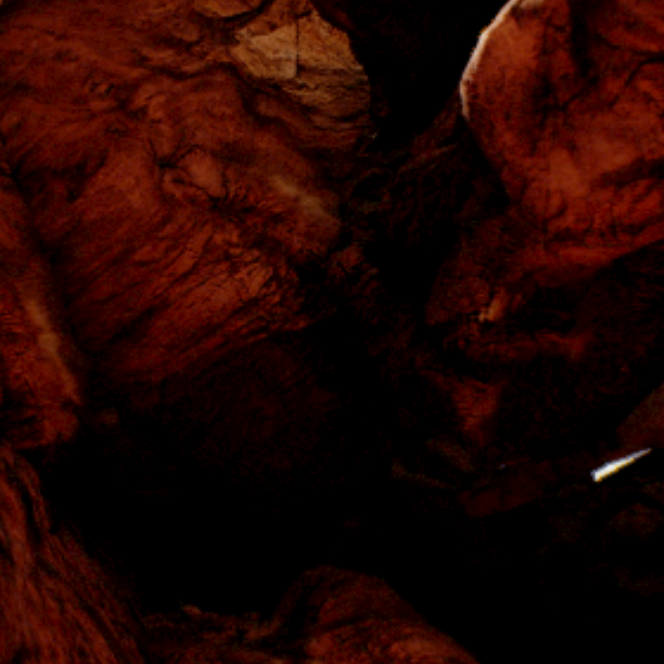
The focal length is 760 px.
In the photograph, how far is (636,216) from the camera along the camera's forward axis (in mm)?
9312

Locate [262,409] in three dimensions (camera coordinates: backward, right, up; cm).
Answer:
(-1582, -154, -156)

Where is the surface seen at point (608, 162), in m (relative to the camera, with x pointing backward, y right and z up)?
(-9.05, 3.07, 1.97)

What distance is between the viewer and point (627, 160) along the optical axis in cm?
900

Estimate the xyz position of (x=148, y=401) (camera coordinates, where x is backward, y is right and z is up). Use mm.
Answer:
(-16139, -4043, -1483)

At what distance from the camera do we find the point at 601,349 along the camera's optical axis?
11.6m

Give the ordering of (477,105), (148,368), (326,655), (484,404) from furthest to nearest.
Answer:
(148,368)
(326,655)
(484,404)
(477,105)

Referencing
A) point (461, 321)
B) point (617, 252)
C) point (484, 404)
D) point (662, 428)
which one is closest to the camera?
point (617, 252)

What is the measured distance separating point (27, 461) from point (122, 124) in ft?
23.2

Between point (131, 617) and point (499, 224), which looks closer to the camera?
point (499, 224)

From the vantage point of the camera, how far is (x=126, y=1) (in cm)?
1615

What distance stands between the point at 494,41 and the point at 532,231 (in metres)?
2.34

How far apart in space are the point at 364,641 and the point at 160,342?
675 centimetres

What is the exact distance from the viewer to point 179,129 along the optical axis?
15.4 metres

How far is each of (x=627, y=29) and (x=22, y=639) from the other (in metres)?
10.1

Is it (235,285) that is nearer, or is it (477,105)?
(477,105)

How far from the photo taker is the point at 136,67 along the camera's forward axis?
1551 centimetres

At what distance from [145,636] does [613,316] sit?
10.0 meters

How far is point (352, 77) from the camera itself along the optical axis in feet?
59.5

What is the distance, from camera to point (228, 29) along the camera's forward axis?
673 inches

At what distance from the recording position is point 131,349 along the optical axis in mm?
15631

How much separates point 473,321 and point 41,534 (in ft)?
26.1

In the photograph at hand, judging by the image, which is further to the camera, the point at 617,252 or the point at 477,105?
the point at 617,252
